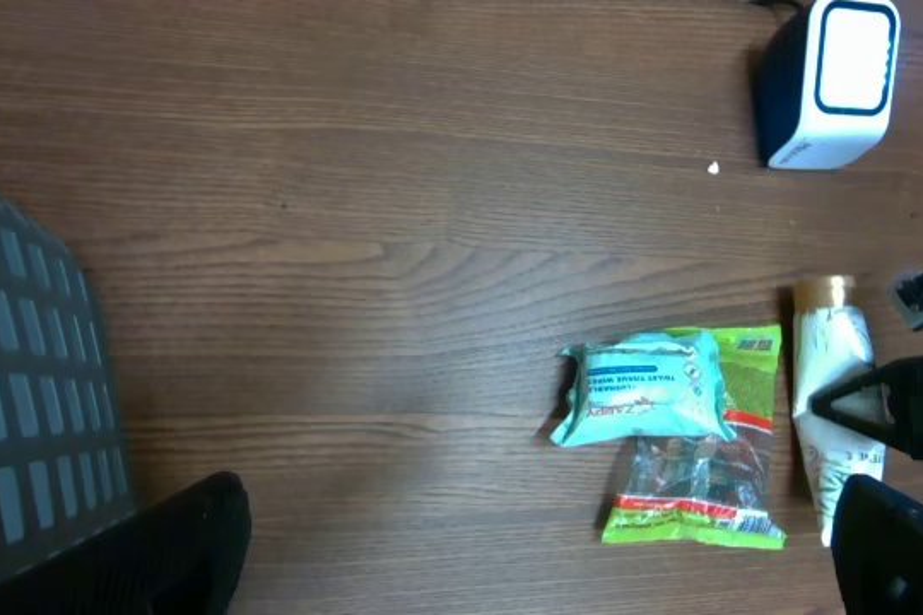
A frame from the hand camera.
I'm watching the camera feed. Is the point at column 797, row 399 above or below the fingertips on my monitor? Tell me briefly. The point at column 797, row 399 appears above the fingertips in the image.
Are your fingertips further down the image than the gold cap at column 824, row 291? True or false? True.
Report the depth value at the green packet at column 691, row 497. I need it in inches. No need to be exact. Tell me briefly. Approximately 16 inches.
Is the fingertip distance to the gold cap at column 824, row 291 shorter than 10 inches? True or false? False
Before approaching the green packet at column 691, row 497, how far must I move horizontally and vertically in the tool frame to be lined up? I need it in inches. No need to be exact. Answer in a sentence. Move 5 inches to the right and 9 inches down.
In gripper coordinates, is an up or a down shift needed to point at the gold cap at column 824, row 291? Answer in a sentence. In the tool frame, the vertical direction toward the gold cap at column 824, row 291 is down.
